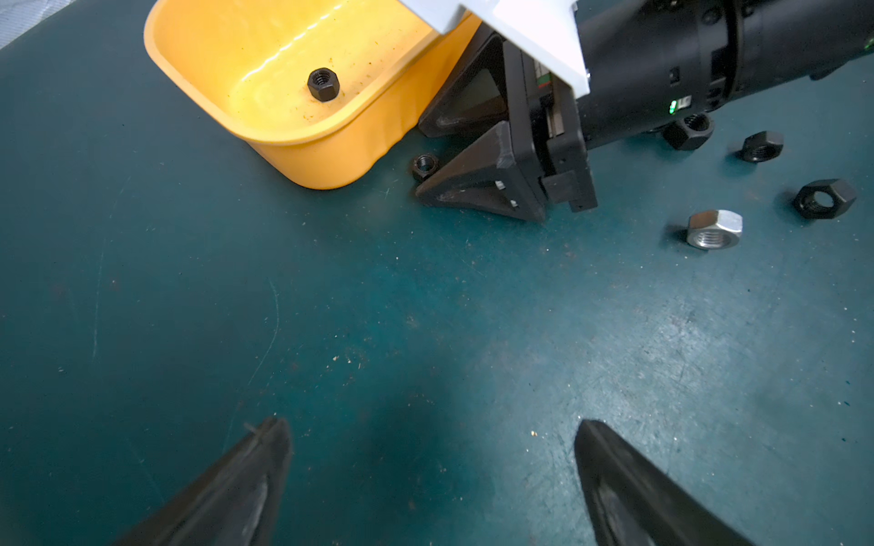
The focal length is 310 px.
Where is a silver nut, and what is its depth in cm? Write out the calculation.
Position in the image: (713, 229)
Edges: (714, 209), (714, 249)
Apparent size = 249 - 209 = 40 px
Physical size ≈ 2.4 cm
Depth = focal length × physical size / apparent size = 310 × 2.4 / 40 = 18.6 cm
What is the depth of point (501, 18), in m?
0.091
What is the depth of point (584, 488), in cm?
9.2
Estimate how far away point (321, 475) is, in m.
0.158
